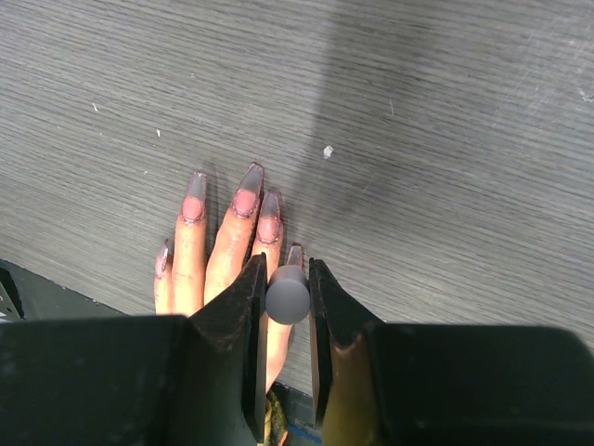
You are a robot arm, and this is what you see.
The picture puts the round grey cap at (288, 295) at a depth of 12.1 cm.
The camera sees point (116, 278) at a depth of 25.4 cm.
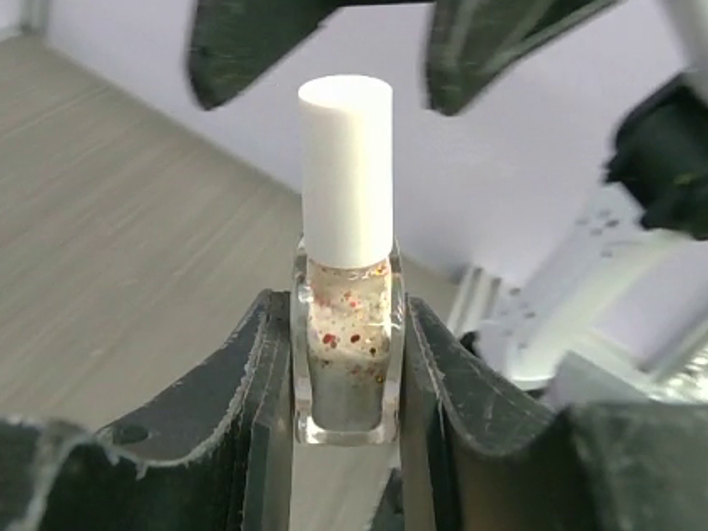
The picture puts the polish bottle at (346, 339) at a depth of 11.9 cm.
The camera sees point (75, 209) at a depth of 71.8 cm.
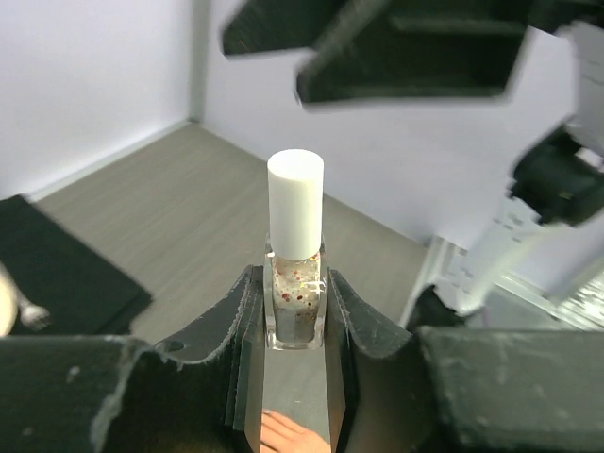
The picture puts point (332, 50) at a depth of 11.1 cm.
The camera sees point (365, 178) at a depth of 89.4 cm.
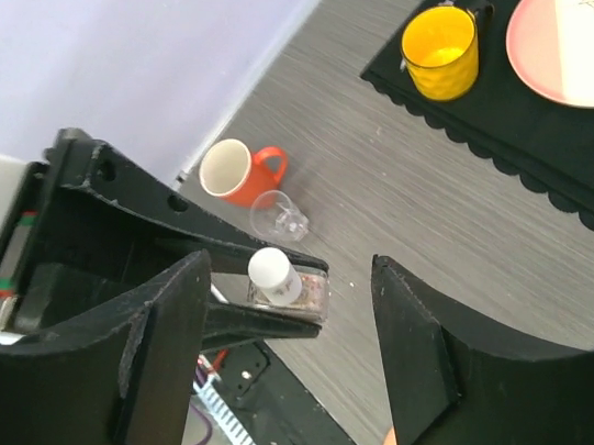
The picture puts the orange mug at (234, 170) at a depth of 61.4 cm.
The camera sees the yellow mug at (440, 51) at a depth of 56.9 cm.
